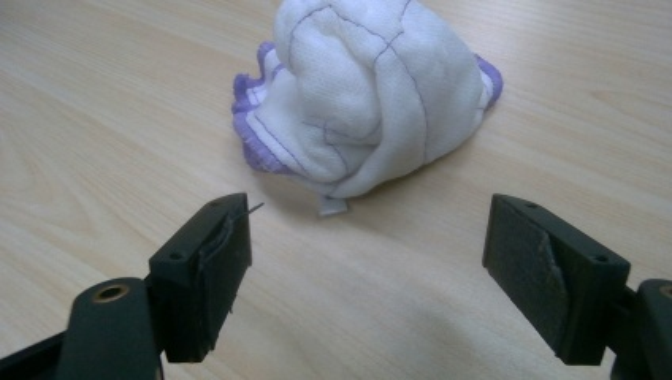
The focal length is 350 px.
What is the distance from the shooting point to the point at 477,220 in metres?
0.145

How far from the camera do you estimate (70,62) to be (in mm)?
232

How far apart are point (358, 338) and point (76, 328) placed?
0.093 meters

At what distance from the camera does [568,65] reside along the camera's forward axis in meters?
0.188

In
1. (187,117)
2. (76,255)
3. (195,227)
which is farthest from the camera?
(187,117)

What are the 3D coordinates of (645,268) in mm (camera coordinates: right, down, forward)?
(116, 29, 128)

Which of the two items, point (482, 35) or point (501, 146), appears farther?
point (482, 35)

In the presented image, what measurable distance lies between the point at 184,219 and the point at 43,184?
8.6 cm

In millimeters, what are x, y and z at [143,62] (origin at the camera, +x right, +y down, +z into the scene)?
(-126, -85, 225)

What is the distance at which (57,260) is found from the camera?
0.509ft

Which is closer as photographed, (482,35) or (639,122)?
(639,122)

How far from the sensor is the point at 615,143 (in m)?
0.158

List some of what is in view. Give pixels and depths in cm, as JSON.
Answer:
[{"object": "cloth", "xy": [368, 95], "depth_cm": 12.5}]

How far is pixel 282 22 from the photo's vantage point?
129mm

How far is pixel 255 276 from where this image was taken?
142 millimetres

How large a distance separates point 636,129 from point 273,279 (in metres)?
0.181

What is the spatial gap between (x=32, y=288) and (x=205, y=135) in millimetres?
103

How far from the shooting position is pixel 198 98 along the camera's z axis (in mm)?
202
